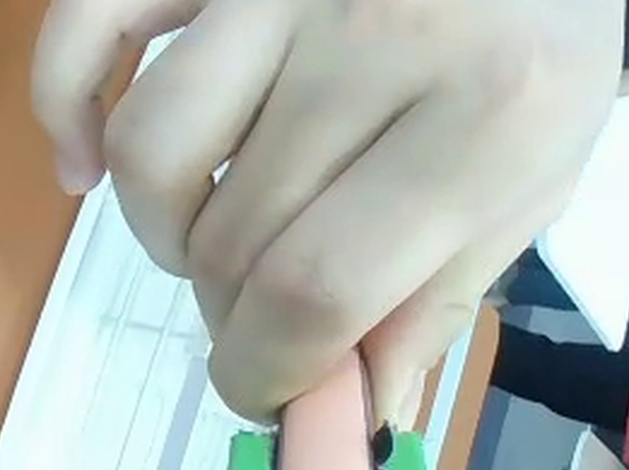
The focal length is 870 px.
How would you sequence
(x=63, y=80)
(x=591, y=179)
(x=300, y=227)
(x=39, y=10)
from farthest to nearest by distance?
1. (x=591, y=179)
2. (x=39, y=10)
3. (x=63, y=80)
4. (x=300, y=227)

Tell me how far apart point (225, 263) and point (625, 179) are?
4.626 ft

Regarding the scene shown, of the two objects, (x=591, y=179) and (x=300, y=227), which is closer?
(x=300, y=227)

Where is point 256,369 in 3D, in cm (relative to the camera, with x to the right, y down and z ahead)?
(-1.2, 2.8, 17.7)

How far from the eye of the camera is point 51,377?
1.674 ft

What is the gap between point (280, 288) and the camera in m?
0.170

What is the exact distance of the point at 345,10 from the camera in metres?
0.173

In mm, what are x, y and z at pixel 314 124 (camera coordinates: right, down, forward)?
(0, -23, 177)

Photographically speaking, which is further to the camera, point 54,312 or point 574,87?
point 54,312

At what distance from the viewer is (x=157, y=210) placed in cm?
19.0

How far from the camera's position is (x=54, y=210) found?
1.664 ft

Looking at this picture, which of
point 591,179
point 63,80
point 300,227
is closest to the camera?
point 300,227

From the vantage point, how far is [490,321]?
3.683 ft

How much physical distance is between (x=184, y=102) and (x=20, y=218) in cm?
34.1

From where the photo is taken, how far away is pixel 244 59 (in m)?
0.177

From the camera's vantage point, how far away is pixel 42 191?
497 mm

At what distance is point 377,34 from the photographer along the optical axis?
170mm

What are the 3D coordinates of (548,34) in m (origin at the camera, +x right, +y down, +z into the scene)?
(0.048, -0.041, 0.171)

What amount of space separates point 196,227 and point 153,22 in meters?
0.050

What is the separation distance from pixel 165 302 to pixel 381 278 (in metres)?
0.435
